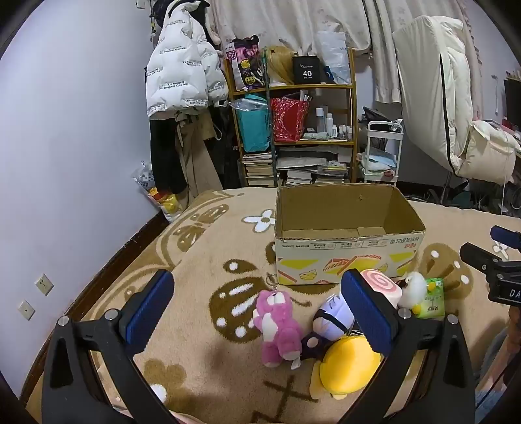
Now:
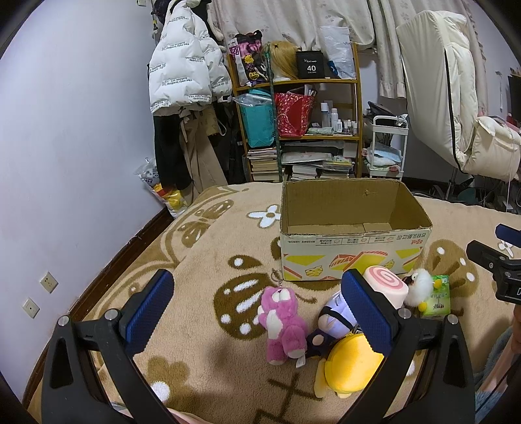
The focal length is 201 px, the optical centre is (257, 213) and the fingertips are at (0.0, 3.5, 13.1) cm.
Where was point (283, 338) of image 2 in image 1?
[278, 340]
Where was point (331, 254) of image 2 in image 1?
[325, 258]
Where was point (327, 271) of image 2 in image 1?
[321, 275]
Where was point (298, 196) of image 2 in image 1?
[292, 201]
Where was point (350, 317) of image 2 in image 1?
[346, 319]
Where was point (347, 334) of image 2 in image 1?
[342, 336]
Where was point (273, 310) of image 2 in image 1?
[268, 313]
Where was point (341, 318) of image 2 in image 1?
[335, 321]
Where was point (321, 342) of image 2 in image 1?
[316, 344]
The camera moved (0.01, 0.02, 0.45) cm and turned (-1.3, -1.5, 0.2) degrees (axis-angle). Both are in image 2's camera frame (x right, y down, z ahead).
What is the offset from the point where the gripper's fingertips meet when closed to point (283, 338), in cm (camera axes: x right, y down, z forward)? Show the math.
Same point in image 1: (278, 340)
Lens distortion: too large to triangulate
Estimated depth ≈ 20.4 cm
Right of the camera ≈ 3.1 cm
Down from the camera ≈ 14.8 cm
From the fingertips = (right, down, depth) - fingertips = (3.1, 14.8, 20.4) - (0.0, 3.5, 13.1) = (3.1, 11.3, 7.3) cm
If I closed now, would that point be between the fingertips? no
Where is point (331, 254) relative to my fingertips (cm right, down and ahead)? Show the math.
Same point in image 1: (325, 258)
Lens distortion: small
Without the rotation = (325, 258) rotated by (1.3, 1.5, -0.2) degrees = (331, 253)
Disparity in y = 253 - 254 = -1 px, too small to triangulate
Estimated depth ≈ 26.6 cm
Right of the camera ≈ 10.5 cm
Down from the camera ≈ 5.8 cm
From the fingertips = (right, down, depth) - fingertips = (10.5, 5.8, 26.6) - (0.0, 3.5, 13.1) = (10.5, 2.3, 13.5) cm
If I closed now, would that point be between the fingertips? no
